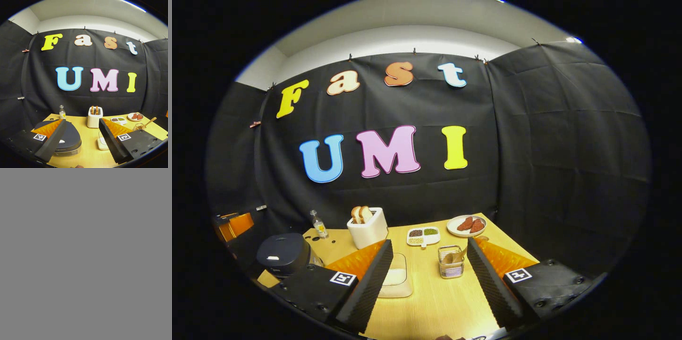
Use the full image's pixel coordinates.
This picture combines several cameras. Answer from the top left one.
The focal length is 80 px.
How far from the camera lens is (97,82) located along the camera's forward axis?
2.900 ft

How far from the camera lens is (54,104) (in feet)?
2.84

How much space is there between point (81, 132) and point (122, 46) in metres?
1.37

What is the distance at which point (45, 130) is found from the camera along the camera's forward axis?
0.08 metres

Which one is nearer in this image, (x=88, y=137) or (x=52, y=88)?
(x=88, y=137)

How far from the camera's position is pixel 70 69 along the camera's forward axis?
0.89m

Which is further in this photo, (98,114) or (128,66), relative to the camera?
(128,66)

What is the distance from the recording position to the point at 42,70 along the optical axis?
2.854ft

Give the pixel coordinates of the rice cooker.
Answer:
(71, 140)

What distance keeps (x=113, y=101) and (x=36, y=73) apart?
1.10 metres

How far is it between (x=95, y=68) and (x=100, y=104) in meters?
0.50

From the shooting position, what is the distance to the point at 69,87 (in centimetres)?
88.1

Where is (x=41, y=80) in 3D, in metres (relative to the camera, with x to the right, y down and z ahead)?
(-0.558, -0.061, 0.865)

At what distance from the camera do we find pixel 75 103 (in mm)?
872

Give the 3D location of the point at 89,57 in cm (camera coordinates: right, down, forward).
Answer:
(7.4, -38.7, 90.2)

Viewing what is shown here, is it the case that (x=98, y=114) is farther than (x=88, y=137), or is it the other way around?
(x=98, y=114)

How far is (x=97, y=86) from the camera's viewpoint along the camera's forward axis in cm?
88.2

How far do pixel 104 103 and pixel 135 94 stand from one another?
1.617 ft
